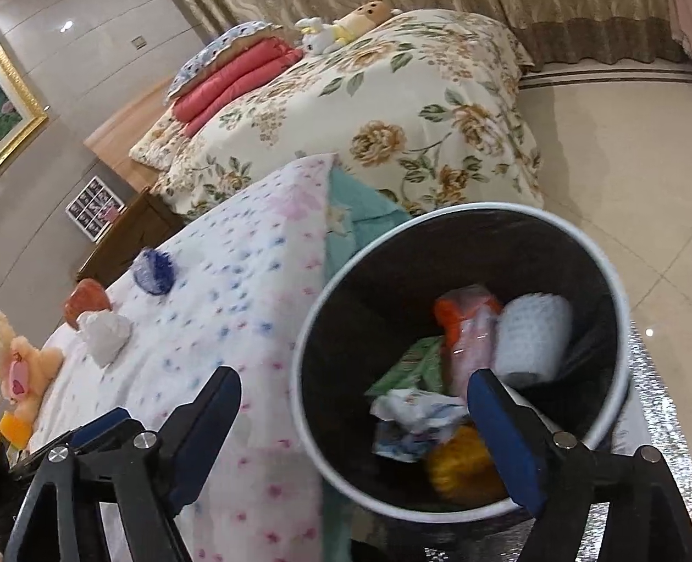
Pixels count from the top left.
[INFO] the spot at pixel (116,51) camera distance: 52.9 in
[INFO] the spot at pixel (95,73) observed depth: 49.9 in
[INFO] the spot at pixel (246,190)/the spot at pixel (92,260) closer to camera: The spot at pixel (246,190)
